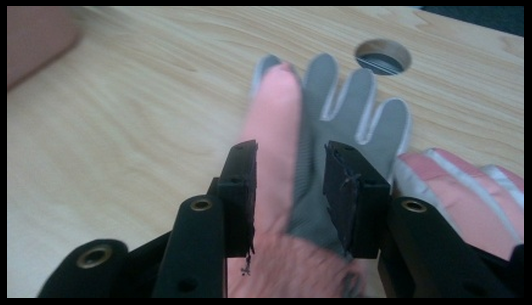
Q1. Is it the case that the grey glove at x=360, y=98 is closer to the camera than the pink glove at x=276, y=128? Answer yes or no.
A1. No

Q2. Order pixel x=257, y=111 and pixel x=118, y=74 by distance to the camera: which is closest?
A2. Pixel x=257, y=111

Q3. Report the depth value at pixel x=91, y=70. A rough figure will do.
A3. Approx. 10 in

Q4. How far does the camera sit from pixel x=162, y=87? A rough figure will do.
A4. Approx. 10 in

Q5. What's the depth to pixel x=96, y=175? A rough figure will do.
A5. Approx. 8 in

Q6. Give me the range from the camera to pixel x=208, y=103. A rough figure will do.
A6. Approx. 9 in

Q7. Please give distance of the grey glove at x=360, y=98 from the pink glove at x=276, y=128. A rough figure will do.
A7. Approx. 3 in

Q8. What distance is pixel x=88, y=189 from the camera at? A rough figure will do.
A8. Approx. 8 in

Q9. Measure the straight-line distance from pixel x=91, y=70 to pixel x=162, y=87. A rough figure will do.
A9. Approx. 3 in

